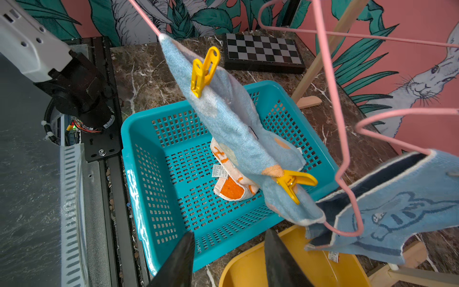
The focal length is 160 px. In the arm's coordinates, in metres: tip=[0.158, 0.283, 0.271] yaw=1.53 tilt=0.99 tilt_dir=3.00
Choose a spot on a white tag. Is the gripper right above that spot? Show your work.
White tag: pixel (219, 171)
Going straight down, the gripper lands at: (210, 243)
Error right in the image: about 0.016 m
Error up in the image: about 0.136 m
Image right, in the arm's axes = (cos(yaw), sin(yaw)) = (cos(1.53), sin(1.53)) = (0.041, 0.999)
Image up, in the arm's axes = (-sin(yaw), cos(yaw)) = (-0.999, 0.041)
Move = error right * image right + error up * image up = 0.016 * (0.041, 0.999) + 0.136 * (-0.999, 0.041) = (-0.135, 0.022) m
Goal = tip + move = (0.158, 0.283) + (-0.135, 0.022) = (0.023, 0.305) m
Distance to move = sqrt((-0.135)^2 + 0.022^2) = 0.137 m
Lined up (within 0.02 m)? 0.137 >= 0.02, so no
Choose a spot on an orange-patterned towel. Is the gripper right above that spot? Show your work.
Orange-patterned towel: pixel (230, 190)
Going straight down, the gripper lands at: (210, 243)
Error right in the image: about 0.043 m
Error up in the image: about 0.098 m
Image right, in the arm's axes = (cos(yaw), sin(yaw)) = (cos(1.53), sin(1.53)) = (0.041, 0.999)
Image up, in the arm's axes = (-sin(yaw), cos(yaw)) = (-0.999, 0.041)
Move = error right * image right + error up * image up = 0.043 * (0.041, 0.999) + 0.098 * (-0.999, 0.041) = (-0.096, 0.047) m
Goal = tip + move = (0.158, 0.283) + (-0.096, 0.047) = (0.062, 0.330) m
Distance to move = sqrt((-0.096)^2 + 0.047^2) = 0.107 m
Lined up (within 0.02 m)? 0.107 >= 0.02, so no
